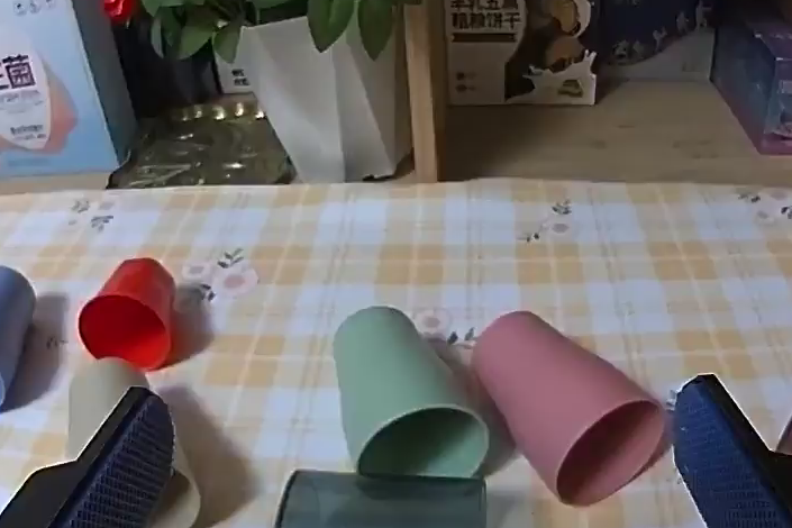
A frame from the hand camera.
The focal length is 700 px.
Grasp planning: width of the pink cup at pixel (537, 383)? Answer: Maybe 0.061 m.
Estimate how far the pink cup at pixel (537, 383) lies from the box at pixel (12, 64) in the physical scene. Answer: Around 0.649 m.
